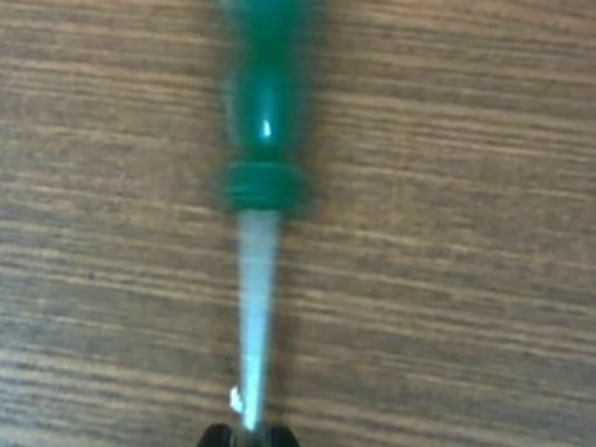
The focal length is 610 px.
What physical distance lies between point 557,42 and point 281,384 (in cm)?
10.2

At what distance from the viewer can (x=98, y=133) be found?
0.412 feet

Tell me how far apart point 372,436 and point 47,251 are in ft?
0.23

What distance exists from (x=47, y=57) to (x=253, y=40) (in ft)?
0.15

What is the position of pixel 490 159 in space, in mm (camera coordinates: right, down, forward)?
(40, -13, 131)

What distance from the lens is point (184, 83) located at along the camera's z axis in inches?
5.23

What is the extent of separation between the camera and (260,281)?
0.12 metres

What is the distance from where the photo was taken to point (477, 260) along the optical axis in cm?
12.1

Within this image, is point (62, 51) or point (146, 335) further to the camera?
point (62, 51)

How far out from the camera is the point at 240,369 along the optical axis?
10.7cm

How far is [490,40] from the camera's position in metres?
0.14

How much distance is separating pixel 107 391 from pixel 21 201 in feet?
0.14

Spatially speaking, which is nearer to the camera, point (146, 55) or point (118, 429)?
point (118, 429)

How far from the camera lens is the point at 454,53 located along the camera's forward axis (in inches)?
5.60

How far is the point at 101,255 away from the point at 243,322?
3.1cm

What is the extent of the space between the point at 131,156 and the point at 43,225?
2.3cm

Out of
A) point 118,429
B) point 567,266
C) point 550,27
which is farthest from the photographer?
point 550,27

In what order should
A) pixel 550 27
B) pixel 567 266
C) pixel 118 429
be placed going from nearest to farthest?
pixel 118 429 → pixel 567 266 → pixel 550 27

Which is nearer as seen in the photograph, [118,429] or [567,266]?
[118,429]

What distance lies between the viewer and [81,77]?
0.431 feet

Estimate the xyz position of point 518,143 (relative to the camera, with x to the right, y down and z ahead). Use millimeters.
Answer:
(46, -17, 133)

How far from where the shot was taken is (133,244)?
4.56 inches

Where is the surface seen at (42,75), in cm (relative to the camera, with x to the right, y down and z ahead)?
(-5.7, -3.3, 13.1)
